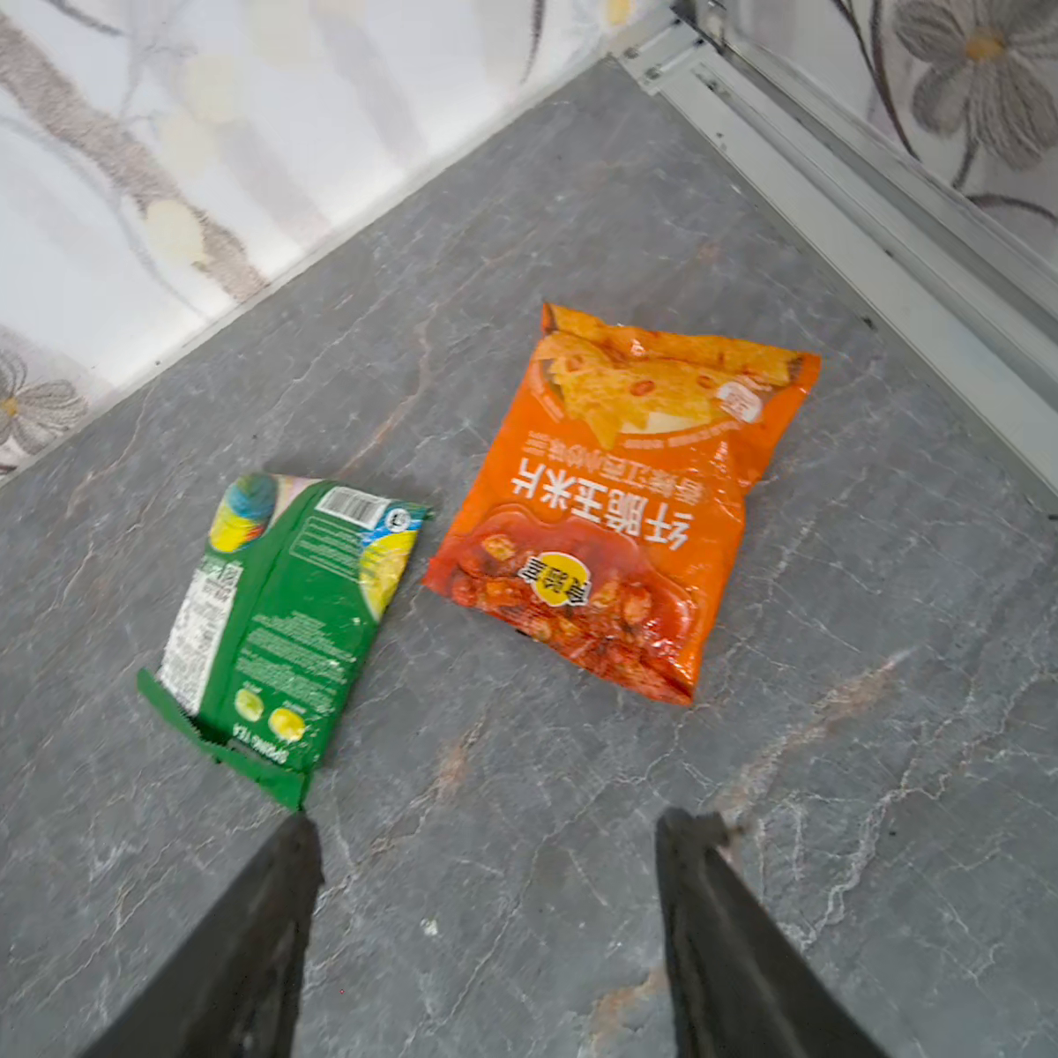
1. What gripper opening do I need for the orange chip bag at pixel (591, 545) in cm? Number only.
12.0
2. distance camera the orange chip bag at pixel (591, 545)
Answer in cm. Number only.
25.6
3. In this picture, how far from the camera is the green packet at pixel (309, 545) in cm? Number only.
30.0
